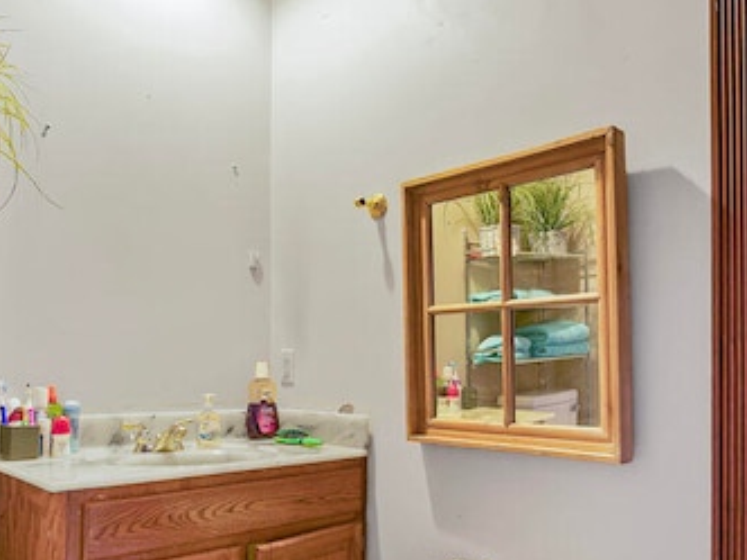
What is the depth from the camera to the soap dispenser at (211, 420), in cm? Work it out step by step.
Edges: (211, 393), (209, 448)
Real size across the line of sight: about 17.4 cm
Size in the image = sqrt((211 - 209)^2 + (448 - 393)^2) = 55 px
Focal length: about 720 px
Depth = focal length * real size / size in the image = 720 * 17.4 / 55 = 227.8 cm
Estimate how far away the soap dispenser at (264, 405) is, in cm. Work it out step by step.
Edges: (262, 360), (262, 439)
Real size across the line of sight: about 27.1 cm
Size in the image = 439 - 360 = 79 px
Depth = focal length * real size / size in the image = 720 * 27.1 / 79 = 247.0 cm
